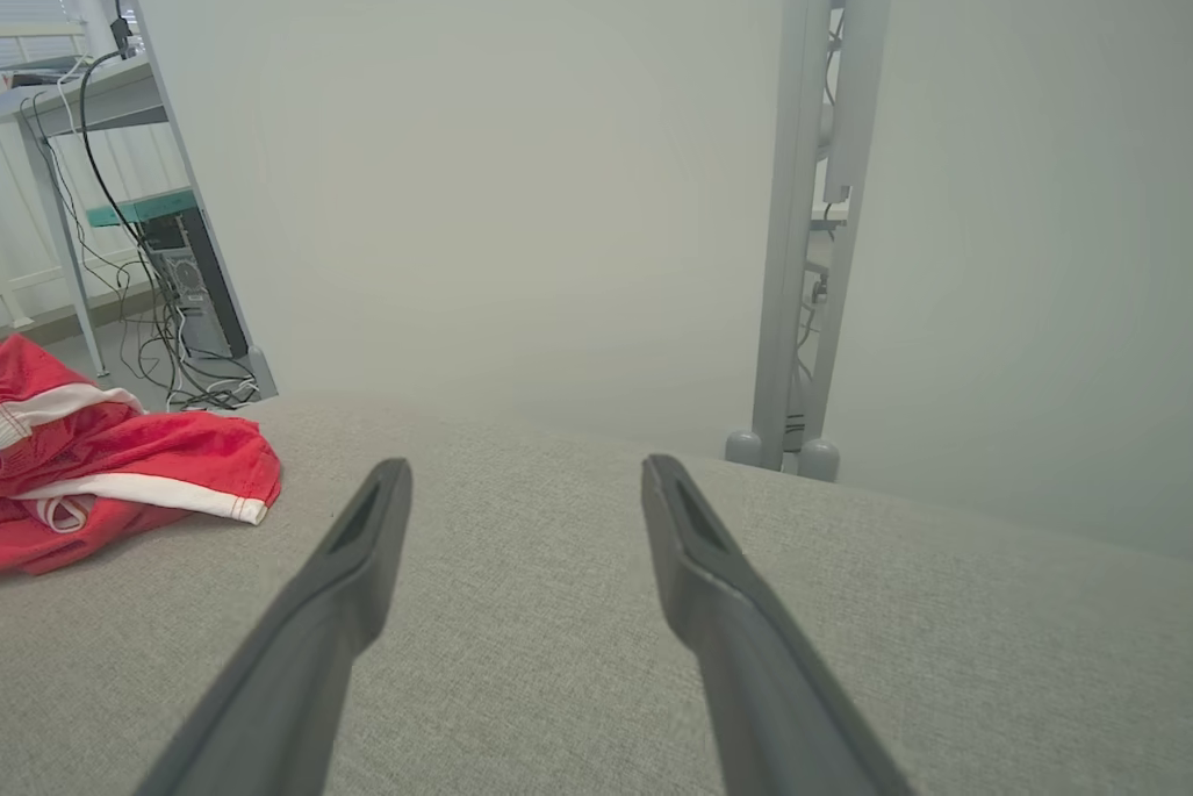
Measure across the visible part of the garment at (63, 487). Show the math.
Real span ≈ 12.7 cm
Endpoints: (62, 364), (65, 564)
Span in pixels = √((65 - 62)² + (564 - 364)²) = 200 px
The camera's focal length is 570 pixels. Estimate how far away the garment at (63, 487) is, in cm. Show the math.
Distance from the camera = focal length × real span / span in pixels = 570 × 12.7 / 200 = 36.2 cm
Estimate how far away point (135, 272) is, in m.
2.539
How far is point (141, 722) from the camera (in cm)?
25.1
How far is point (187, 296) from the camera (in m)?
1.759
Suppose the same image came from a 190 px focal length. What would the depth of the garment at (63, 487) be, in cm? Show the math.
Distance from the camera = focal length × real span / span in pixels = 190 × 12.7 / 200 = 12.1 cm
